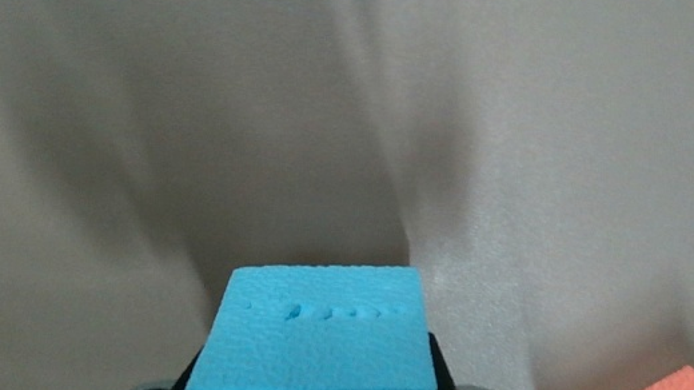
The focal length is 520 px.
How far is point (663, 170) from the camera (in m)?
0.165
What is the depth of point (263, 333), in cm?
12.9
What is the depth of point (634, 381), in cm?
18.9
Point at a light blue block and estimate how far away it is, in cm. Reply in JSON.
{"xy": [312, 385], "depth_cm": 11.2}
